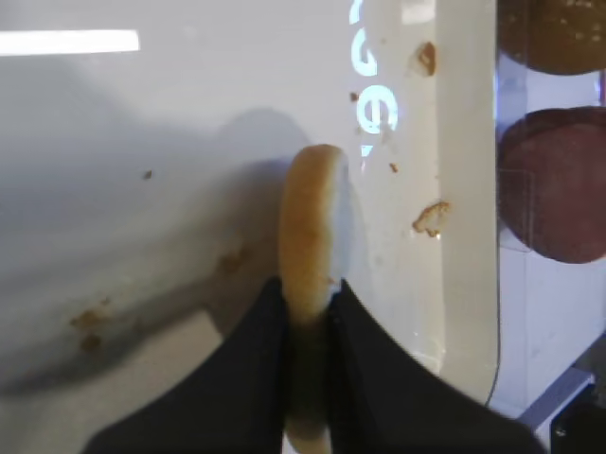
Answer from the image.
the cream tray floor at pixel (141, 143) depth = 13 cm
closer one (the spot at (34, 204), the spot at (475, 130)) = the spot at (34, 204)
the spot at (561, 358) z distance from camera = 38 cm
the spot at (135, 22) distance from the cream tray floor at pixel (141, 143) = 3 cm
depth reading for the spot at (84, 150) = 12 cm
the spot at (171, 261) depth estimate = 14 cm
